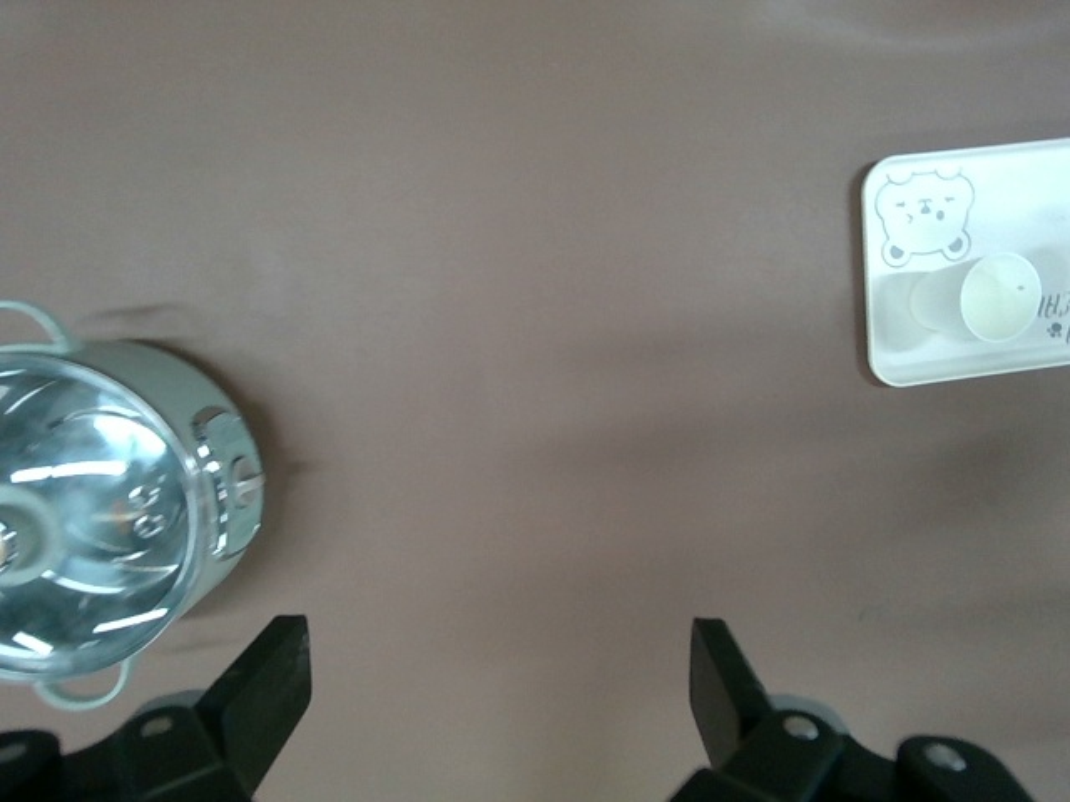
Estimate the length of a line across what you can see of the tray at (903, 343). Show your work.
Actual span: about 22.3 cm
Opposite edges: (963, 150), (973, 377)
Span in pixels = sqrt((973 - 963)^2 + (377 - 150)^2) = 227 px
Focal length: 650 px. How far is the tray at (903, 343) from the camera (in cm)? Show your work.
Distance = focal length * actual span / span in pixels = 650 * 22.3 / 227 = 63.9 cm
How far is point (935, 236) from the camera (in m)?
0.633
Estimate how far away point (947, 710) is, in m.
0.708
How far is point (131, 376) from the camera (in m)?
0.469
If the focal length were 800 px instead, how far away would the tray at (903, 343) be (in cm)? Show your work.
Distance = focal length * actual span / span in pixels = 800 * 22.3 / 227 = 78.6 cm
